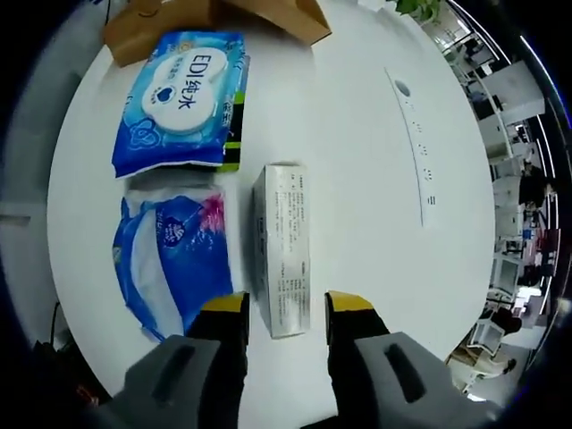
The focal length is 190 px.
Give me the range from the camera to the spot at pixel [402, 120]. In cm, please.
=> Roughly 23.3 centimeters.
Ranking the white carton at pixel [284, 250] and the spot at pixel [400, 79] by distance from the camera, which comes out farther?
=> The spot at pixel [400, 79] is farther.
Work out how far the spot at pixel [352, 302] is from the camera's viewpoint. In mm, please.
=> The depth is 92 millimeters.
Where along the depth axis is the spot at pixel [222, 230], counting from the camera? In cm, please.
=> About 13.5 centimeters.
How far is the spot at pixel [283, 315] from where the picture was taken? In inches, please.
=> Looks like 4.3 inches.
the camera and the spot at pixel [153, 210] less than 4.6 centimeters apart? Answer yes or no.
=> no
